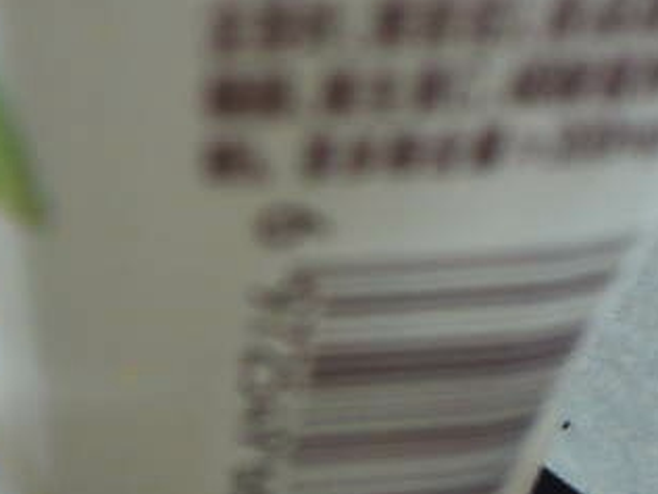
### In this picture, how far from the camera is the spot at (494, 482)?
81 millimetres

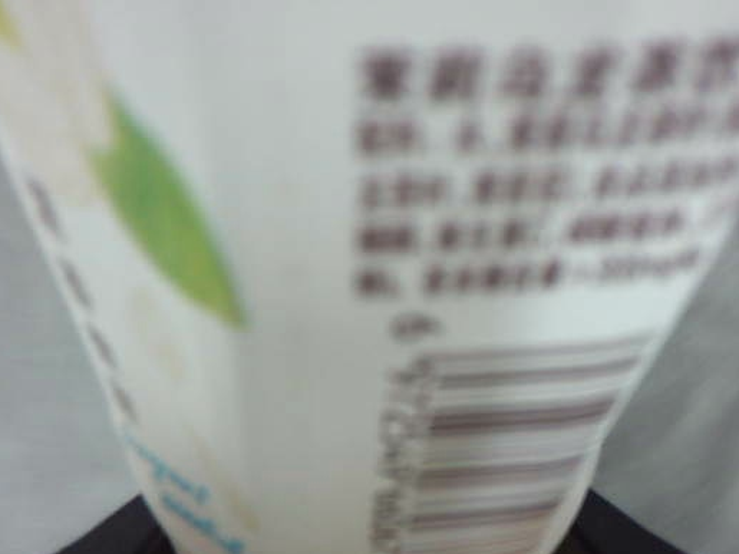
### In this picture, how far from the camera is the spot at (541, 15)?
38 millimetres

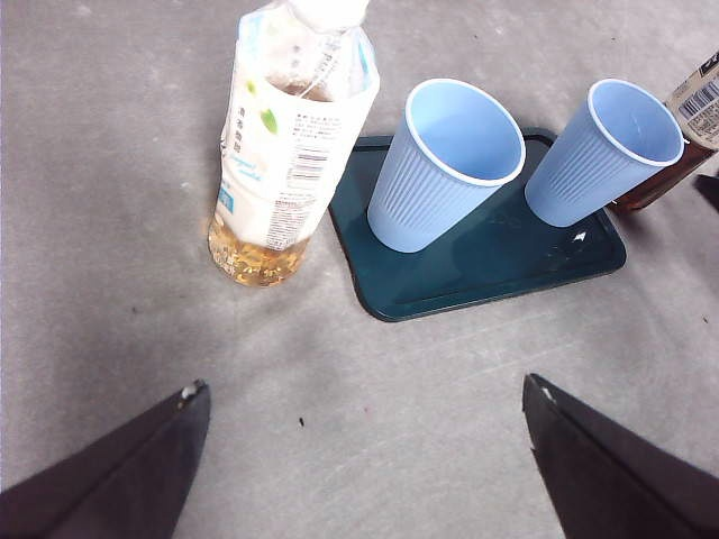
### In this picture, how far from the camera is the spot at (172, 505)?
104 millimetres

